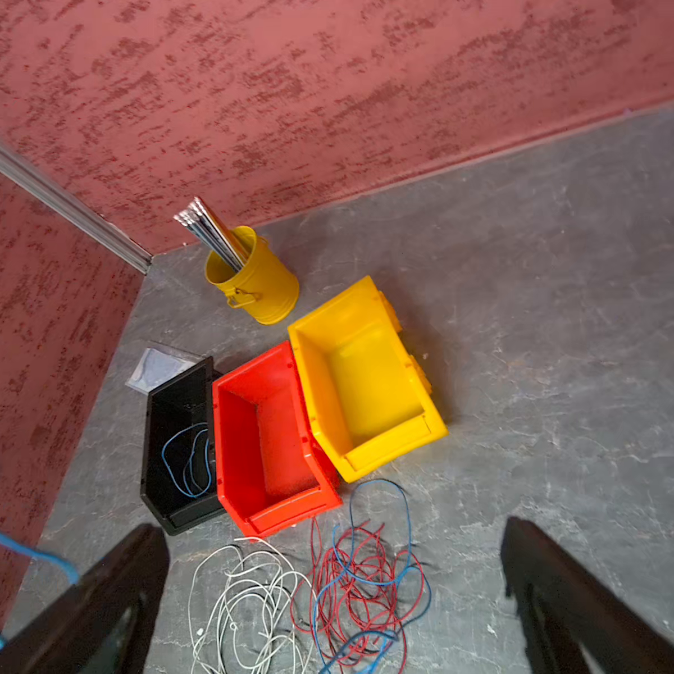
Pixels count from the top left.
Should the jaws be shifted right to match up with the yellow bin at (374, 417)? Yes or no? Yes
Which way should the end effector shift to line up with the rigid red bin at (277, 478), left or right? Use a full sentence. In this image, the rigid red bin at (277, 478) sits on the gripper's left.
How far must you still advance to be level with the yellow bin at (374, 417)? Use a full sentence. Looking down the gripper's axis, the fingertips are behind the yellow bin at (374, 417) by 0.297 m.
